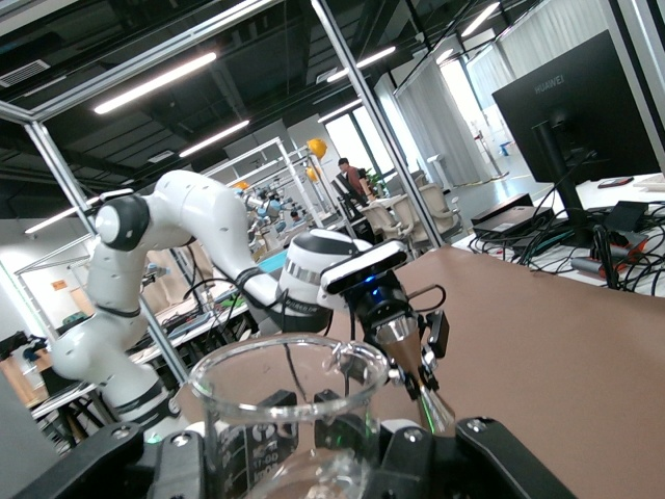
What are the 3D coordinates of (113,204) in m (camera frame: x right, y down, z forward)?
(-0.433, -0.092, 0.782)

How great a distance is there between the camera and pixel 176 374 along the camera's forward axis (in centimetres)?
160.2

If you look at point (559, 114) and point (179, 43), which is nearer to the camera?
point (559, 114)

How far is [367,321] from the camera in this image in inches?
19.52

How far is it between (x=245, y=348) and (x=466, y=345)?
2.552 feet

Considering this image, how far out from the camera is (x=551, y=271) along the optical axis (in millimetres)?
957

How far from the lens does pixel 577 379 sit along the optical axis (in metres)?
0.588

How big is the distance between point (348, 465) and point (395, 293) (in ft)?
1.356

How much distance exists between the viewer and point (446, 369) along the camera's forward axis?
2.567 feet

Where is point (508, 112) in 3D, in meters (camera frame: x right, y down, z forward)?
(0.519, -0.414, 1.195)

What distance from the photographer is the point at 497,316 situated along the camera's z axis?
34.68 inches

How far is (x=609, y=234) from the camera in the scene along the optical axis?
82.9 cm

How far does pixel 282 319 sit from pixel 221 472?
21.95 inches

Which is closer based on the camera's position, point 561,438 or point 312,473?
point 312,473

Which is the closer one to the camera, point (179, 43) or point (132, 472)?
point (132, 472)

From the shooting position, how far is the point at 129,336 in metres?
0.909

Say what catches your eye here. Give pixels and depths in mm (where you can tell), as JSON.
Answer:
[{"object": "beaker", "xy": [286, 410]}, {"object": "metal cup", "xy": [407, 344], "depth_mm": 475}]

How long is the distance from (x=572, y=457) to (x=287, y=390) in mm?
494
